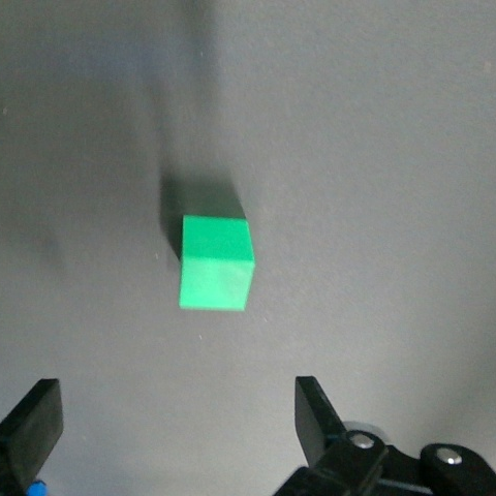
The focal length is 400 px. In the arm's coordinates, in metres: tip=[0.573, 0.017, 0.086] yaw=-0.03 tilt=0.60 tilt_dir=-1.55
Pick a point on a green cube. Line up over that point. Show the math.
Green cube: pixel (216, 253)
Spot straight below the gripper: (180, 299)
Gap right in the picture: about 0.019 m
Gap up in the picture: about 0.028 m
Picture right, in the arm's axes = (cos(yaw), sin(yaw)) = (cos(-0.03), sin(-0.03)) = (1.000, -0.030)
Picture up, in the arm's axes = (-sin(yaw), cos(yaw)) = (0.030, 1.000)
Move = gap right * picture right + gap up * picture up = 0.019 * (1.000, -0.030) + 0.028 * (0.030, 1.000) = (0.020, 0.027) m
Goal = tip + move = (0.573, 0.017) + (0.020, 0.027) = (0.593, 0.044) m
Distance to move = sqrt(0.020^2 + 0.027^2) = 0.034 m
Lined up already (within 0.02 m)? 0.034 >= 0.02, so no
